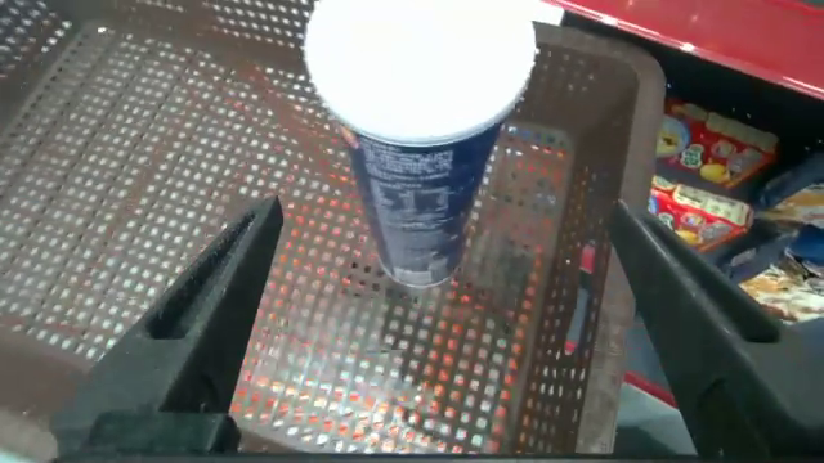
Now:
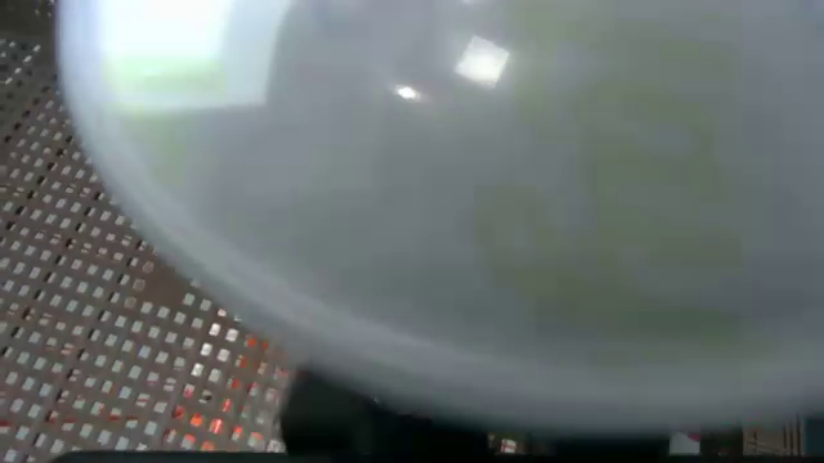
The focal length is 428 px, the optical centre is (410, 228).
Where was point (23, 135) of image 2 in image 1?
[123, 104]
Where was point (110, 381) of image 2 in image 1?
hidden
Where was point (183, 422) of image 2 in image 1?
hidden
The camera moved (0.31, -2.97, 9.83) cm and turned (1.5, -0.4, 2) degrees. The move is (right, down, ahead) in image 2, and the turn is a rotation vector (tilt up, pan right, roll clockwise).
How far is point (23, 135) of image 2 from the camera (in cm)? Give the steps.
Match in image 1: (123, 104)
Lens distortion: small
Without the rotation = (123, 104) rotated by (-1.5, 0.4, -2) degrees = (125, 126)
Shift in x = 125 - 23 = 102 px
Pixels from centre = 125 - 410 = -285 px
Depth = (focal length · move right - pixels from centre · move ahead) / shift = (428 · 0.31 - (-285) · 9.83) / 102 = (132.68 - (-2801.55)) / 102 = 2934.23 / 102 = 28.8 cm
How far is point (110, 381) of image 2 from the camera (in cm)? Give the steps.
Match in image 1: hidden, so can't triangulate
Depth ≈ 22.8 cm
